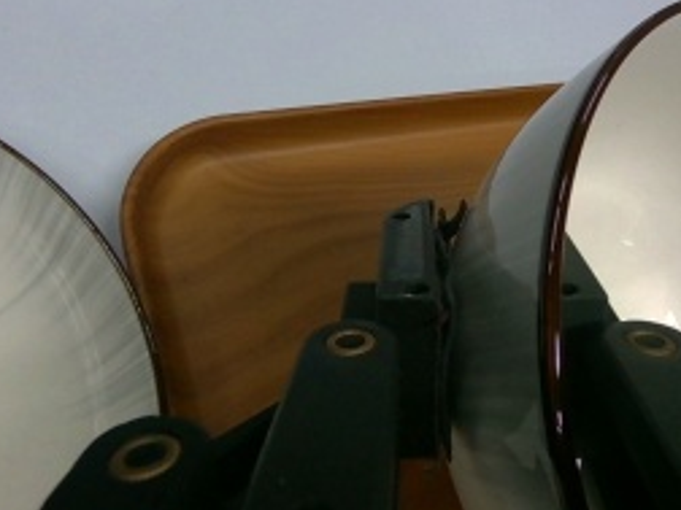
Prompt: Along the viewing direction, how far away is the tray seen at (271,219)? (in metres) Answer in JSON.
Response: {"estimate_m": 0.180}

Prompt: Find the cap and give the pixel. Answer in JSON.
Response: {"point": null}

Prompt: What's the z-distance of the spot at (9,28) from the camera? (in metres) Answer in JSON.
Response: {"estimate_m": 0.190}

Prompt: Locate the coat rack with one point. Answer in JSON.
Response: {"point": null}

